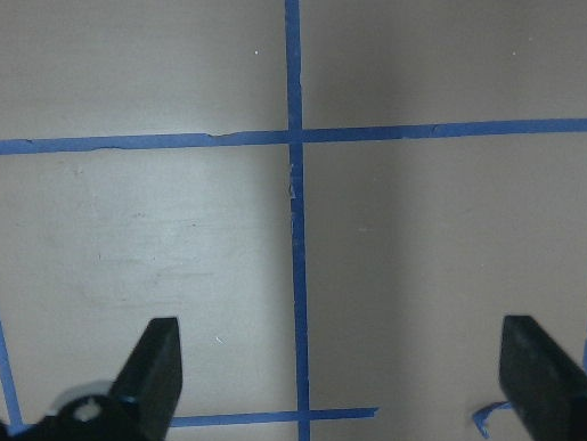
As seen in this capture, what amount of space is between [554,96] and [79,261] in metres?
0.37

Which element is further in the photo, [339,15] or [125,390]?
[339,15]

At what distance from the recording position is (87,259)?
406mm

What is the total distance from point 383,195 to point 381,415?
0.19 meters

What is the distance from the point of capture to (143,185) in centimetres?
38.8

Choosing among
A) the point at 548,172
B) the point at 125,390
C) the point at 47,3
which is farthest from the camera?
the point at 548,172

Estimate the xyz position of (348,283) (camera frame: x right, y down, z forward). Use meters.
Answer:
(0.043, 0.049, 0.417)

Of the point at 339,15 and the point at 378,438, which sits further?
the point at 378,438

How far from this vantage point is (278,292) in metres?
0.42

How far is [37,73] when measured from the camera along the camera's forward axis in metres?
0.36

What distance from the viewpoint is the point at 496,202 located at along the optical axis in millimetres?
398

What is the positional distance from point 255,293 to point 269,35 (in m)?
0.19

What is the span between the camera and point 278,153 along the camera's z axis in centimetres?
38.3

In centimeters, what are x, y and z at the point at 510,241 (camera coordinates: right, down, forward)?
(16.6, 1.6, 40.8)

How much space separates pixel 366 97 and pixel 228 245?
0.490ft

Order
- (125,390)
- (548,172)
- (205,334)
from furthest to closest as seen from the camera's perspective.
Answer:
1. (205,334)
2. (548,172)
3. (125,390)

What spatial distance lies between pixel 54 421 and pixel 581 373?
0.11m

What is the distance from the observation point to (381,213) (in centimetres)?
40.0

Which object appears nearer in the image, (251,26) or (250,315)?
(251,26)

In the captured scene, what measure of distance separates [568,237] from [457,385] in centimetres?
15.1

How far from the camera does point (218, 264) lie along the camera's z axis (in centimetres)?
41.0

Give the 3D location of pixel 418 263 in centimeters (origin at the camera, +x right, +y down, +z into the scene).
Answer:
(9.7, 3.3, 41.3)

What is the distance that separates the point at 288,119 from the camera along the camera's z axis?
37.5cm
